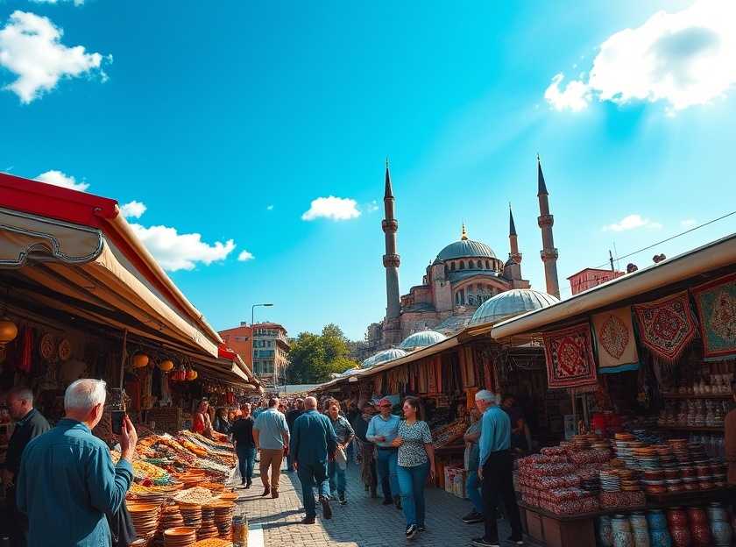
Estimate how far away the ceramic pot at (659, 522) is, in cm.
457.4
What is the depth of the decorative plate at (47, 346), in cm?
506.6
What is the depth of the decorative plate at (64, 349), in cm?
539.1
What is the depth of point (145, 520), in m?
3.881
